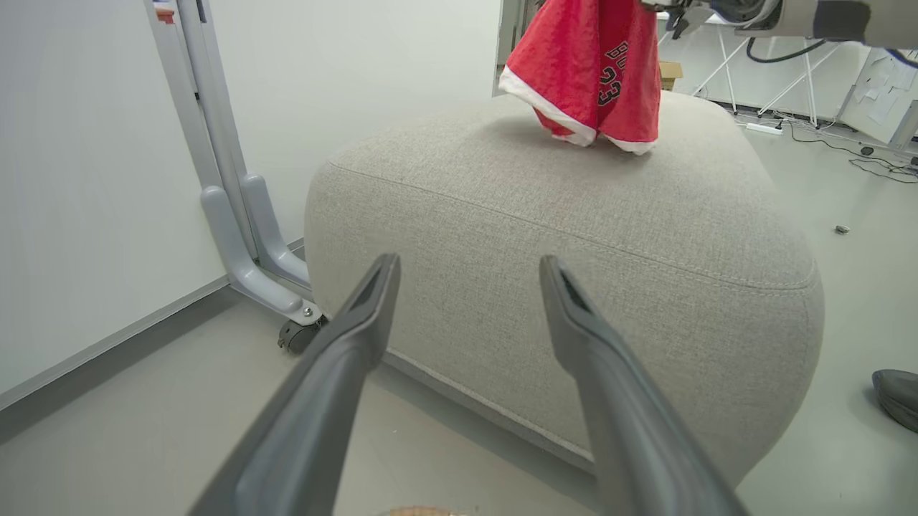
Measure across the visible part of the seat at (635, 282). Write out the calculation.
Actual span ≈ 51.4 cm
Endpoints: (305, 242), (824, 305)
Span in the image = √((824 - 305)² + (305 - 242)²) = 523 px
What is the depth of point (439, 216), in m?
0.344
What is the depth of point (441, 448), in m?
0.457
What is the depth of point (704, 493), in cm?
5.0
